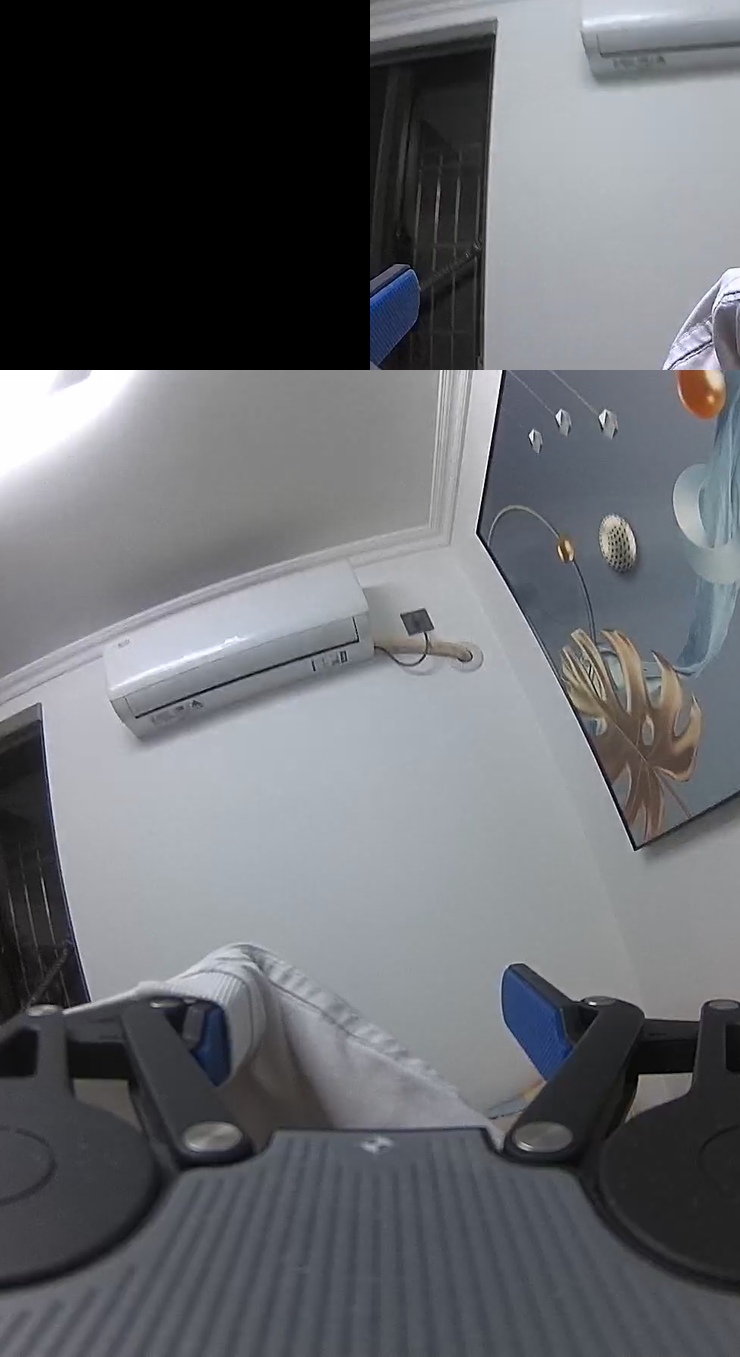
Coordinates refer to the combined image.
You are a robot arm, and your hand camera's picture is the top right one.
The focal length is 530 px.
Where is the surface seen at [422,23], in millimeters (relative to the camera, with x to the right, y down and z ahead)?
(-539, -643, 2000)

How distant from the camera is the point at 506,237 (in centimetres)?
165.2

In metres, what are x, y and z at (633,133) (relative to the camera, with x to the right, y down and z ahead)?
(0.249, -0.161, 1.651)

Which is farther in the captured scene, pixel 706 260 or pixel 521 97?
pixel 521 97

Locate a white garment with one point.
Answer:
(734, 311)

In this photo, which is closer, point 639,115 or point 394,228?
point 639,115

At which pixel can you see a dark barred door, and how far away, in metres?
(397,206), 1.932 metres

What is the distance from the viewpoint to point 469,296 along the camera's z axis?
66.74 inches

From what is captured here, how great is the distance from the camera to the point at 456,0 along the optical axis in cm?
196.1

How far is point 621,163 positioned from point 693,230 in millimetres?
308

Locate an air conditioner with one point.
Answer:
(706,23)

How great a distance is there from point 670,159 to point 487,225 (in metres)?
0.616

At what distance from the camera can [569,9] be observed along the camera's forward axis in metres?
1.862

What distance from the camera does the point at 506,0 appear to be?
6.328 ft

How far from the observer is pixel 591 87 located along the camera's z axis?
1.736 m

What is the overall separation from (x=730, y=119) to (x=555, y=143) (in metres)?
0.570

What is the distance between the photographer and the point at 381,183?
1.929 meters

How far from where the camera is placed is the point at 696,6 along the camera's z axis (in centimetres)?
145.9

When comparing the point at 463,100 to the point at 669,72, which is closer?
the point at 669,72

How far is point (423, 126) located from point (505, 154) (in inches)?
18.32
